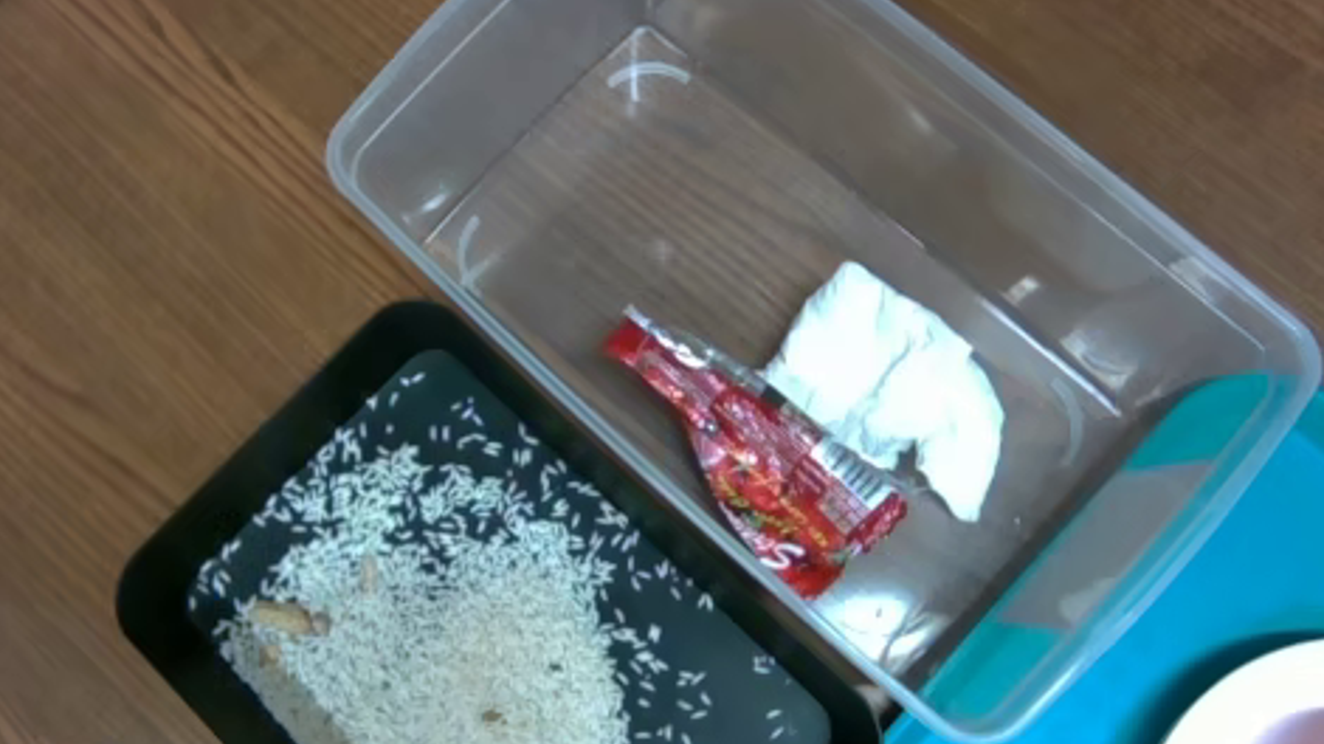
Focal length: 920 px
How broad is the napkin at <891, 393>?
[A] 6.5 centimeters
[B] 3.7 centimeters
A
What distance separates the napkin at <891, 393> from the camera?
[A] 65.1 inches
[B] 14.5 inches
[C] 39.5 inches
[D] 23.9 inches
B
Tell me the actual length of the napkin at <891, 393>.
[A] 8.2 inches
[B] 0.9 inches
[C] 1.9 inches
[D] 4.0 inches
D
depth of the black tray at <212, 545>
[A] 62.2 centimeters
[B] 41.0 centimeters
B
